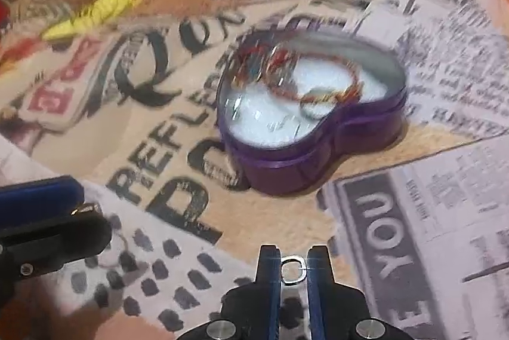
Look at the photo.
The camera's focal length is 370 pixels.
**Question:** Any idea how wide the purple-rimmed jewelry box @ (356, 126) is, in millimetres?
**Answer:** 93mm

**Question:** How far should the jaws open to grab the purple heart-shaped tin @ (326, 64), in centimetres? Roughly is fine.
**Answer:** 9cm

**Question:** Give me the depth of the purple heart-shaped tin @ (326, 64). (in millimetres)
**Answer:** 203mm

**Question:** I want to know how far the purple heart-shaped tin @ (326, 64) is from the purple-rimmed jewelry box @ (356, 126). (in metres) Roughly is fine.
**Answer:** 0.05m

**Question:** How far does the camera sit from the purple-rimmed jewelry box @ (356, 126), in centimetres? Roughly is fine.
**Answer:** 18cm

